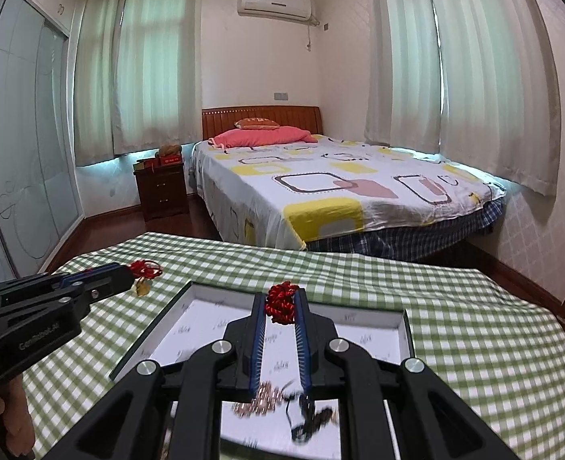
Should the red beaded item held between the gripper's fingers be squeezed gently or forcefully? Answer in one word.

Gently

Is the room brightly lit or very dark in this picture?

Brightly lit

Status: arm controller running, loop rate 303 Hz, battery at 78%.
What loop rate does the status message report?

303 Hz

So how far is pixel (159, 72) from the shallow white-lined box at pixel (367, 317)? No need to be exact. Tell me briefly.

Close to 255 centimeters.

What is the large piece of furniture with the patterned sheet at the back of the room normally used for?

Sleeping on

